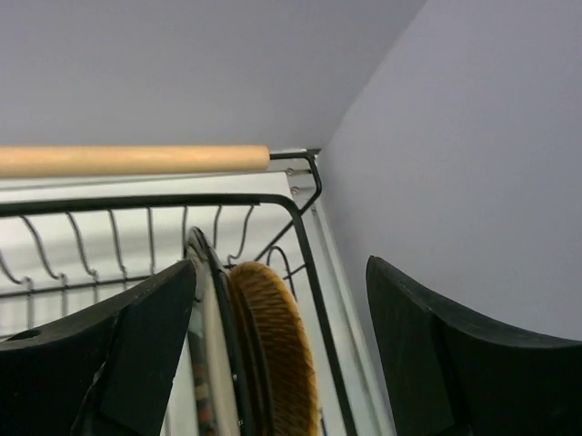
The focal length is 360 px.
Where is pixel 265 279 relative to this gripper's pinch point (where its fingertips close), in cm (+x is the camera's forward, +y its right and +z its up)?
(12.8, -1.6, -2.6)

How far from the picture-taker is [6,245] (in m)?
0.35

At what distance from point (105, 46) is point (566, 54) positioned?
0.32m

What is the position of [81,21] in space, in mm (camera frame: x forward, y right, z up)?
(255, -152, 143)

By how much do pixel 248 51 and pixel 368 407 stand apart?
38.8cm

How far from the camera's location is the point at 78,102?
321 millimetres

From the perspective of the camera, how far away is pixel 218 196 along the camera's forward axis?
0.28m

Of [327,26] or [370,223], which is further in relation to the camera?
[370,223]

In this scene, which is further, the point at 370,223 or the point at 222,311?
the point at 370,223

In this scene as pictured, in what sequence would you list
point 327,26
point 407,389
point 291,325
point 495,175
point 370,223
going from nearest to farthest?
1. point 407,389
2. point 291,325
3. point 495,175
4. point 327,26
5. point 370,223

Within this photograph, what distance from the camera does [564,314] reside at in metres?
0.23

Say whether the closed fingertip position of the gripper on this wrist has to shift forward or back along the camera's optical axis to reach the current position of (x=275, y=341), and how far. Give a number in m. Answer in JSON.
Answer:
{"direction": "forward", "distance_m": 0.102}

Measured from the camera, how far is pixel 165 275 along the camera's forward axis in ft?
0.40

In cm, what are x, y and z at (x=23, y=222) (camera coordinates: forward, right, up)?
(36.1, -27.4, -0.2)

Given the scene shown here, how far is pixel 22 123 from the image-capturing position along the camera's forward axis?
32.8 centimetres

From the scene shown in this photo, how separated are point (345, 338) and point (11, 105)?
0.41 meters

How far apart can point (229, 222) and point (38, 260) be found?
198mm

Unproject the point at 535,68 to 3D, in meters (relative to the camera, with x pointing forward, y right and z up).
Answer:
(0.234, 0.160, 0.100)

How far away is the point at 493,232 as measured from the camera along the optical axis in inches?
10.86

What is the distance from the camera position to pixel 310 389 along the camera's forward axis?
8.83 inches

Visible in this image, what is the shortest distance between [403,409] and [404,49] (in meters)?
0.33

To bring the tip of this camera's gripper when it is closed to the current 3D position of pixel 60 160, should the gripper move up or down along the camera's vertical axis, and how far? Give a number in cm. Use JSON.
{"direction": "up", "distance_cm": 5.4}

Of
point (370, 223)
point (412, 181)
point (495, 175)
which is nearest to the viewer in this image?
point (495, 175)

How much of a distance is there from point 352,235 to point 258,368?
11.48 inches

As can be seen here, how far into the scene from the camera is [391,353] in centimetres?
11.6

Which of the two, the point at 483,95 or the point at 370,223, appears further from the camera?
the point at 370,223

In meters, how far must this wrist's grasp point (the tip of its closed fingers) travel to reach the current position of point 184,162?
0.12
